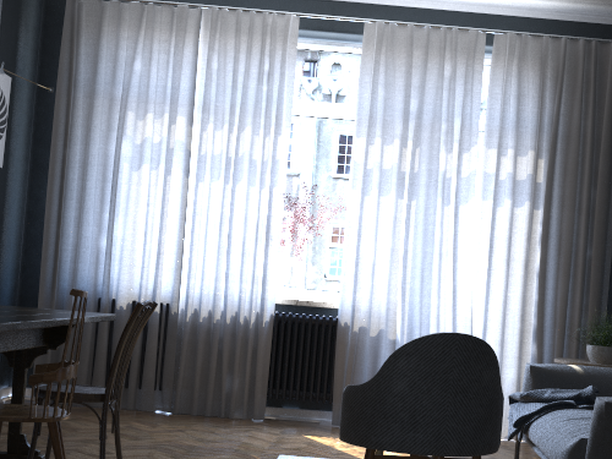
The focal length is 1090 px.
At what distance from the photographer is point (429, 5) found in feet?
25.0

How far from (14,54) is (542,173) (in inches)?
141

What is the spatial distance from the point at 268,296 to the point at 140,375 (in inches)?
40.4

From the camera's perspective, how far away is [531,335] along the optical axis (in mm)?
7239

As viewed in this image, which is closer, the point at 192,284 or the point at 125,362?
the point at 125,362

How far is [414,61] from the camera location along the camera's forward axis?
7454 mm

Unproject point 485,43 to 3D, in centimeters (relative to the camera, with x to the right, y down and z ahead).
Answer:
(123, -128, 742)

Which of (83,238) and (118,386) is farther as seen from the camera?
(83,238)

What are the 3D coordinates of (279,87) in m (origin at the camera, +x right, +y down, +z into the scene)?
(-0.17, -0.96, 7.47)

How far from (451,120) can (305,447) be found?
97.5 inches

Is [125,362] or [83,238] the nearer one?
[125,362]

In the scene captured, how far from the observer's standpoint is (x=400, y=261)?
24.2 feet

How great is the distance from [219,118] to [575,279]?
2.66m

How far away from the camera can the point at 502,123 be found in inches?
289

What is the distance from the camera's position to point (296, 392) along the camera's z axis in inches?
291

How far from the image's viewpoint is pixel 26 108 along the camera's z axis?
25.1ft

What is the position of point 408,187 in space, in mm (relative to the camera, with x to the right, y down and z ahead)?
(695, -282, 7360)

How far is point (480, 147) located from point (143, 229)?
2.44m

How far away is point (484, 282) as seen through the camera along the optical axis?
732 cm

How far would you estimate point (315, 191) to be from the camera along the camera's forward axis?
784 centimetres

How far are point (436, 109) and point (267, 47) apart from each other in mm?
1230
